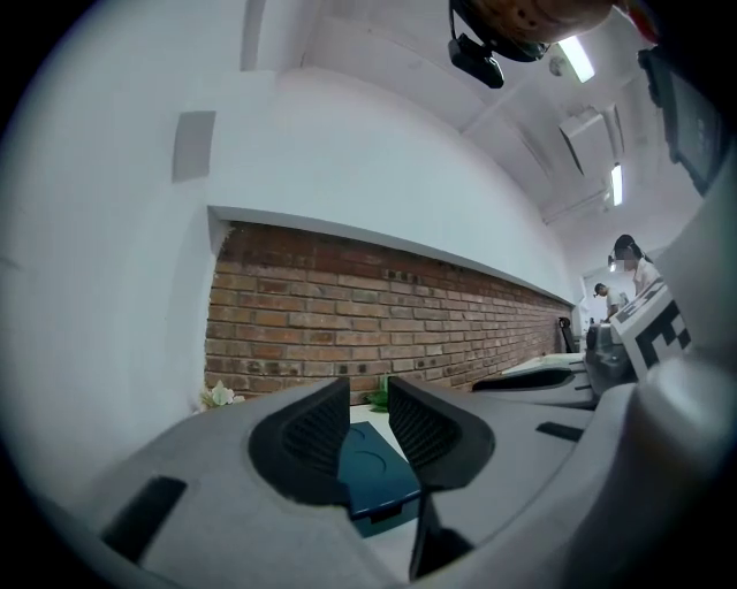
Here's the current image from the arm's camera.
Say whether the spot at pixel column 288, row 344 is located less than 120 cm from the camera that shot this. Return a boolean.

True

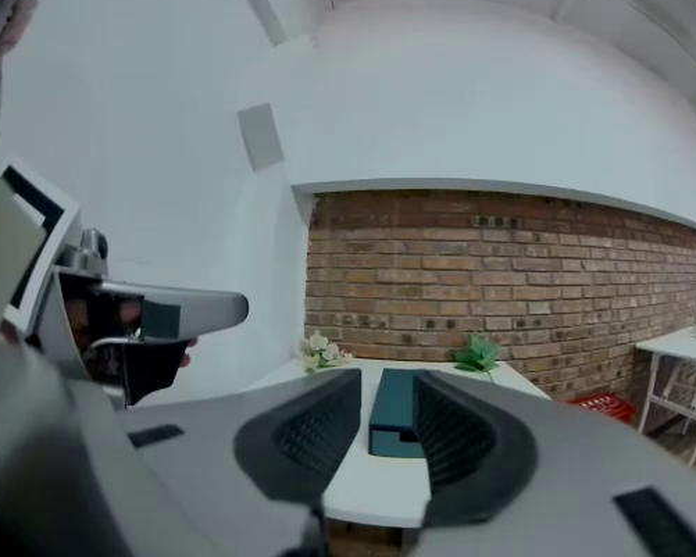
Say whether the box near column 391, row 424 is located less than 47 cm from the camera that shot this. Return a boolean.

True

